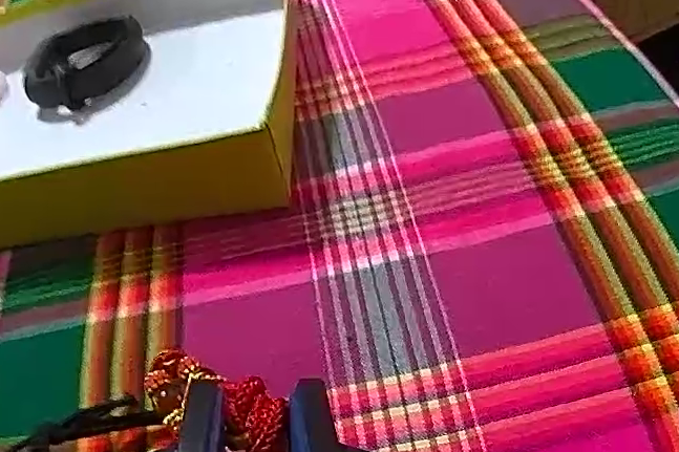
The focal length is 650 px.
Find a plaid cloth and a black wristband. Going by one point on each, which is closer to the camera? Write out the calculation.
Plaid cloth: pixel (530, 284), depth ~ 16.1 cm
Black wristband: pixel (76, 66), depth ~ 26.9 cm
Comparison: 16.1 < 26.9
Answer: plaid cloth
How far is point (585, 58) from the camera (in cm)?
21.6
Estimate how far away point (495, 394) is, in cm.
14.4
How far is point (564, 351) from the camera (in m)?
0.15
